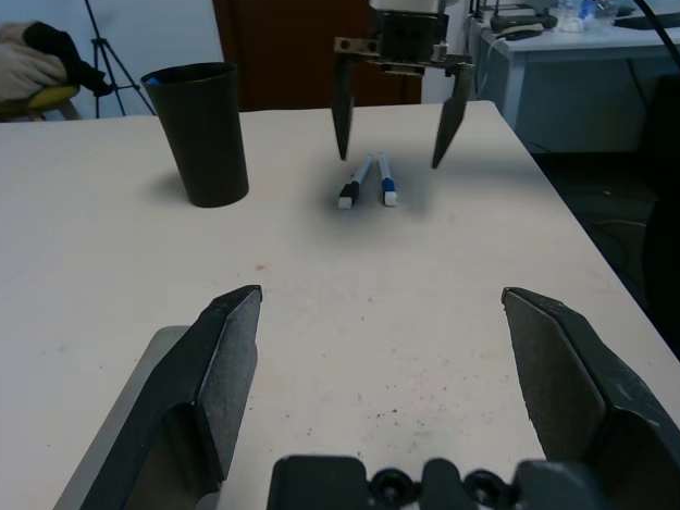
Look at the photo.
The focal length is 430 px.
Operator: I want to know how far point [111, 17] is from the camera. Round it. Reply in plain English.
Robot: Somewhere near 188 cm.
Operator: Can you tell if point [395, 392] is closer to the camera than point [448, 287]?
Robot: yes
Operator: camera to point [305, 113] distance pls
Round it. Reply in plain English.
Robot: Its depth is about 63 cm.
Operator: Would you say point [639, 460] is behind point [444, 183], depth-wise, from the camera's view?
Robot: no
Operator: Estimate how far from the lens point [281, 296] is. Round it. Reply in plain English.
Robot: Its depth is about 29 cm.
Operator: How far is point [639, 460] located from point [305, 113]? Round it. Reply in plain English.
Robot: 62 cm or so.
